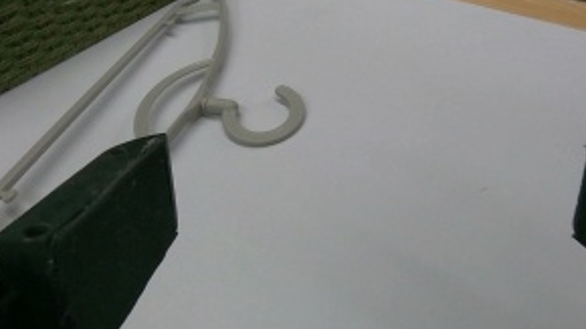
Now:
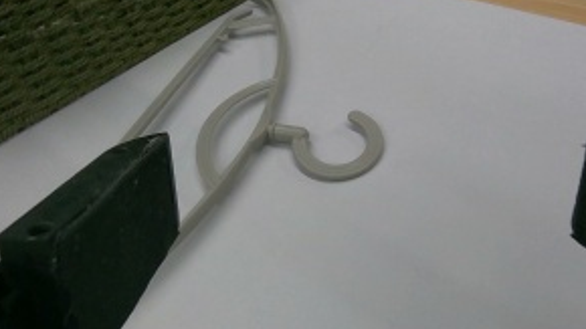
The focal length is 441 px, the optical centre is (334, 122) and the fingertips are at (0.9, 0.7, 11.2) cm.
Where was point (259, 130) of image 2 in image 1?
[193, 103]
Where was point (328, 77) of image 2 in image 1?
[263, 57]
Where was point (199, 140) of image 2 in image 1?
[137, 114]
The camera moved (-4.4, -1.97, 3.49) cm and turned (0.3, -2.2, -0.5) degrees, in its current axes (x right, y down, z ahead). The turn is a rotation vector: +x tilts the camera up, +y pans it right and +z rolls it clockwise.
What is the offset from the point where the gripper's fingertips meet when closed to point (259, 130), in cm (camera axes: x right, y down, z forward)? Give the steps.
Match in image 1: (193, 103)
Lens distortion: small
With the camera's turn undone = (193, 103) rotated by (-0.3, 2.2, 0.5) degrees = (212, 104)
Parallax in x = 212 - 259 = -47 px
Pixels from centre = 212 - 334 = -122 px
Depth = (focal length · move right - pixels from centre · move ahead) / parallax = (441 · (-4.4) - (-122) · 3.49) / (-47) = (-1940.4 - (-425.78)) / (-47) = -1514.62 / (-47) = 32.2 cm
Right of the camera = (x - centre x) · depth / focal length = (259 - 334) · 32.2 / 441 = -5.5 cm
Down from the camera = (y - centre y) · depth / focal length = (130 - 122) · 32.2 / 441 = 0.6 cm
Offset = (right, down, depth) - fingertips = (-5.5, 0.6, 32.2) - (0.9, 0.7, 11.2) = (-6.4, -0.1, 21.0) cm
Between the fingers? no
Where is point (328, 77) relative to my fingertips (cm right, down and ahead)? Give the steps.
Match in image 1: (263, 57)
Lens distortion: small
With the camera's turn undone = (263, 57) rotated by (-0.3, 2.2, 0.5) degrees = (281, 59)
Parallax in x = 281 - 328 = -47 px
Pixels from centre = 281 - 334 = -53 px
Depth = (focal length · move right - pixels from centre · move ahead) / parallax = (441 · (-4.4) - (-53) · 3.49) / (-47) = (-1940.4 - (-184.97)) / (-47) = -1755.43 / (-47) = 37.3 cm
Right of the camera = (x - centre x) · depth / focal length = (328 - 334) · 37.3 / 441 = -0.5 cm
Down from the camera = (y - centre y) · depth / focal length = (77 - 122) · 37.3 / 441 = -3.8 cm
Offset = (right, down, depth) - fingertips = (-0.5, -3.8, 37.3) - (0.9, 0.7, 11.2) = (-1.4, -4.5, 26.1) cm
Between the fingers? no
